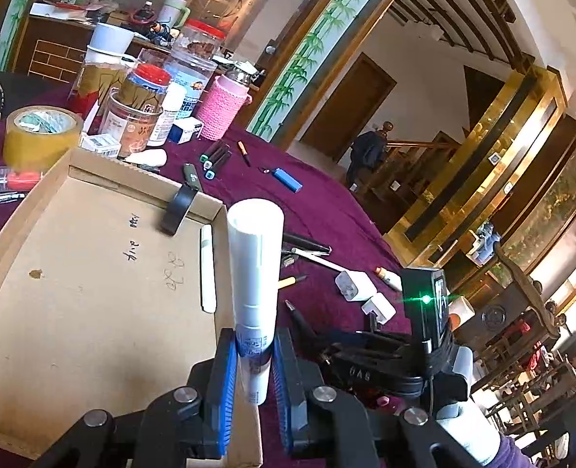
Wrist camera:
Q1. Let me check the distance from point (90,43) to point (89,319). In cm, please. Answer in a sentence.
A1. Point (89,319) lies at a distance from point (90,43) of about 43.8 cm.

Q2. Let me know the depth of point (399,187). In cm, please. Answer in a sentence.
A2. The distance between the lens and point (399,187) is 367.4 cm.

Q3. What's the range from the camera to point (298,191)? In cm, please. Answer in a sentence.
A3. Along the camera's viewing axis, point (298,191) is 68.3 cm out.

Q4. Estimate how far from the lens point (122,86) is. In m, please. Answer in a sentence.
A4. The distance between the lens and point (122,86) is 0.319 m.

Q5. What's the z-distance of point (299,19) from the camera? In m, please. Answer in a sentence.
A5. The camera sees point (299,19) at a depth of 1.147 m.

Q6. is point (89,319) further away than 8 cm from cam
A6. yes

